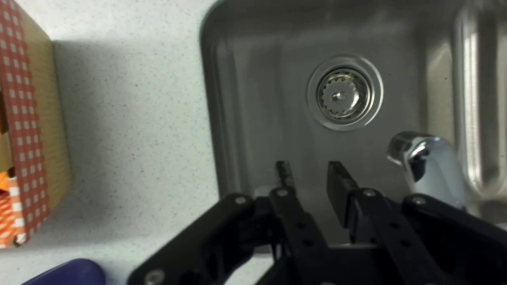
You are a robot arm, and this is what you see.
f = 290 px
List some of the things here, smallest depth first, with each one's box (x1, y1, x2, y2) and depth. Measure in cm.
1. chrome faucet: [387, 131, 468, 209]; 15.0 cm
2. red checkered box: [0, 0, 71, 247]; 21.3 cm
3. metal sink: [201, 0, 507, 243]; 44.5 cm
4. metal sink strainer: [307, 56, 383, 131]; 46.2 cm

